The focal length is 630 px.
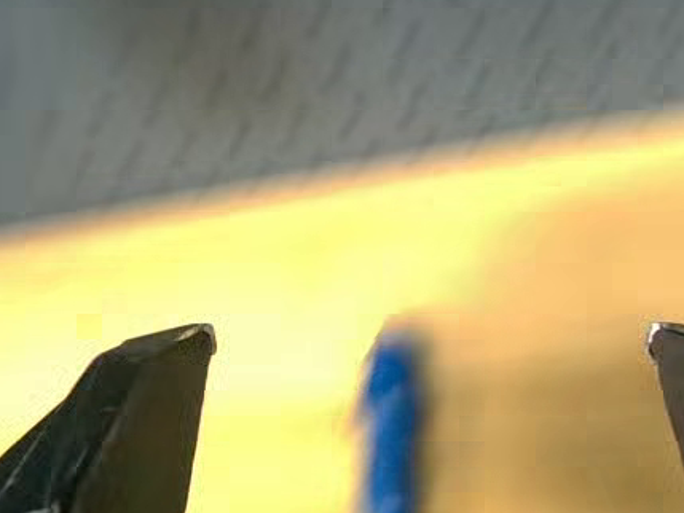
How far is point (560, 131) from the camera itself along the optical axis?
27.4 cm

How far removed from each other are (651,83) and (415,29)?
0.102m

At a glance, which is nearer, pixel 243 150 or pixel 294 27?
pixel 294 27

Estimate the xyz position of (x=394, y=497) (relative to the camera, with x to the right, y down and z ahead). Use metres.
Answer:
(0.016, 0.072, 0.183)

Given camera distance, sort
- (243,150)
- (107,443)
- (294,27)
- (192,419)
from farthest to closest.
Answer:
(243,150), (294,27), (192,419), (107,443)

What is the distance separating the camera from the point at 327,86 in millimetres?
269

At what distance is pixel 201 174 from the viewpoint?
0.311 metres

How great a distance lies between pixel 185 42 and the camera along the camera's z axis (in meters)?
0.256

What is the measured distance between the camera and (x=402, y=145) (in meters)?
0.289

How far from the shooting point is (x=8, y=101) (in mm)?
286

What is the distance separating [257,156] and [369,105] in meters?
0.060

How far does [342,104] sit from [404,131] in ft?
0.100

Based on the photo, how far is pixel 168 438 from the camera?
80 millimetres

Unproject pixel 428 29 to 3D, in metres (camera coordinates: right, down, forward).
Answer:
(0.034, -0.088, 0.245)

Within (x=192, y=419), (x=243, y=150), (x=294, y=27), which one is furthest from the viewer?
(x=243, y=150)

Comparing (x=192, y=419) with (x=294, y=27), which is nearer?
(x=192, y=419)

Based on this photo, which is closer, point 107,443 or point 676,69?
point 107,443

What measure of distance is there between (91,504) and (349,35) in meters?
0.219

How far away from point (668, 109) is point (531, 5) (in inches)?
3.13

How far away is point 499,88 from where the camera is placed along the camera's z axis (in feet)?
0.863

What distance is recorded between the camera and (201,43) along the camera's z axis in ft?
0.839

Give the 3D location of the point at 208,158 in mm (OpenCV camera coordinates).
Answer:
(-63, -46, 303)

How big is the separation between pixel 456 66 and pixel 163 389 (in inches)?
8.35
